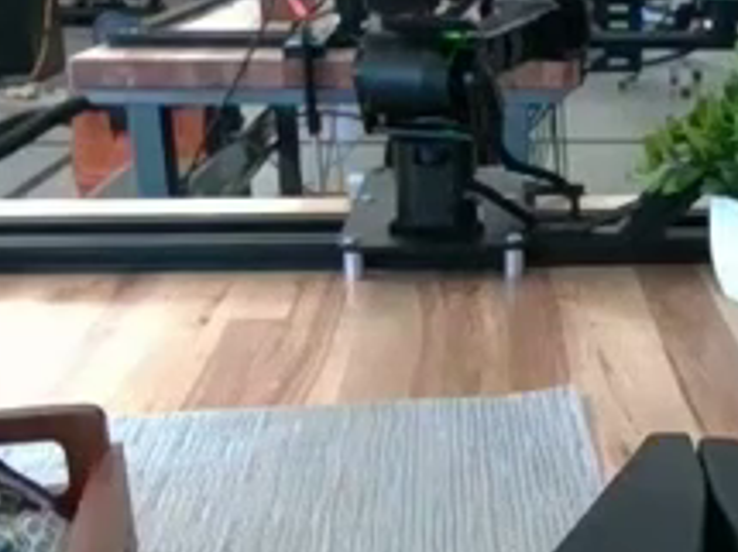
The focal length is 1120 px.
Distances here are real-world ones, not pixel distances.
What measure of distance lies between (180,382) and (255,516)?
16.1cm

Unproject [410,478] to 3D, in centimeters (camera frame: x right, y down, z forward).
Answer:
(2.1, 9.3, 51.8)

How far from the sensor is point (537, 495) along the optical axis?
49.3 cm

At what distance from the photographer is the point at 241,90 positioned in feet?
6.93

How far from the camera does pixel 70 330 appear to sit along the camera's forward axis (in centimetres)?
73.2

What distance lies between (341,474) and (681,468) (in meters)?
0.44

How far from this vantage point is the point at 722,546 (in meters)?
0.08

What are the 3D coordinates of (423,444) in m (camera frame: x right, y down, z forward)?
(0.029, 0.083, 0.551)

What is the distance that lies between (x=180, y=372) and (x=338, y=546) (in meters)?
0.22

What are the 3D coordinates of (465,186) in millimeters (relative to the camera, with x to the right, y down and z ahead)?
(70, -63, 790)

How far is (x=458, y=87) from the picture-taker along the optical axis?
732 millimetres

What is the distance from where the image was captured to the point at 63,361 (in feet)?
2.24

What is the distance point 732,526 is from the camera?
8.2 cm

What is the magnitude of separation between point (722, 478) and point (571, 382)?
52.5 centimetres

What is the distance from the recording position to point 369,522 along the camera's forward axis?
48.2 centimetres

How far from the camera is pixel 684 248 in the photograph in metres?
0.80

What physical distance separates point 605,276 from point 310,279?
0.677ft

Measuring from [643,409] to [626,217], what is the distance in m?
0.28
